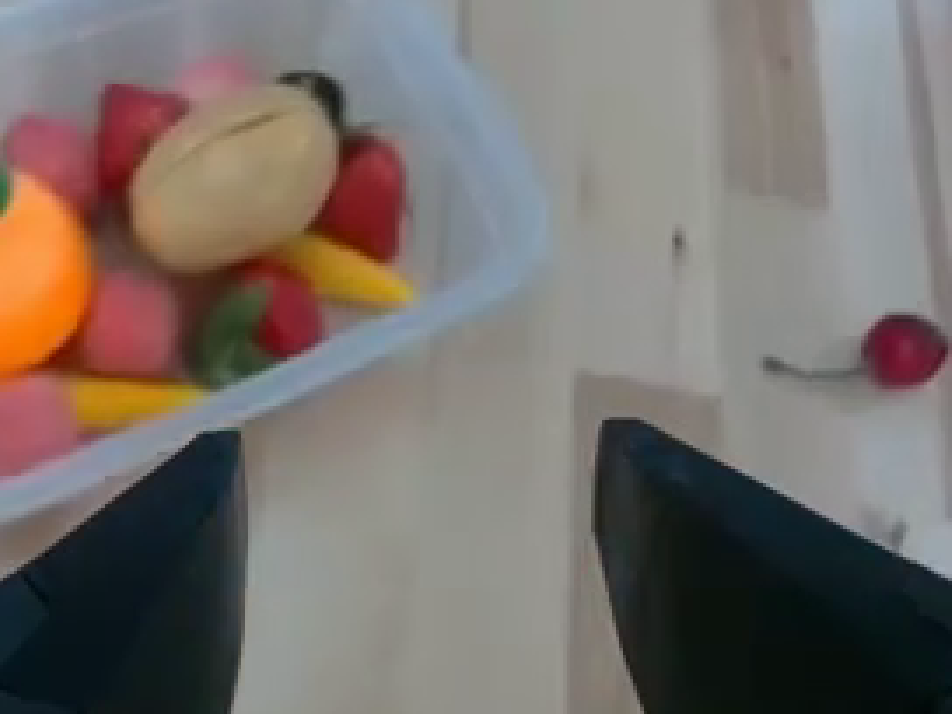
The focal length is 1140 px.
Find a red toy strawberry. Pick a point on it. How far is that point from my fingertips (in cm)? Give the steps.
Where the fingertips would meet: pixel (416, 476), depth ≈ 11.0 cm
Red toy strawberry: pixel (267, 316), depth ≈ 28.8 cm
Forward = object depth − fingertip depth = 28.8 − 11.0 = 17.8 cm
Right of the fingertips ≈ -2.1 cm
Down from the fingertips ≈ -0.9 cm
Straight-line distance = √(forward² + right² + down²) = √(17.8² + (-2.1)² + (-0.9)²) = 17.9 cm
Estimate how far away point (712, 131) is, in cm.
38.2
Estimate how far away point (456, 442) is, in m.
0.32
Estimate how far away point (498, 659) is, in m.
0.29
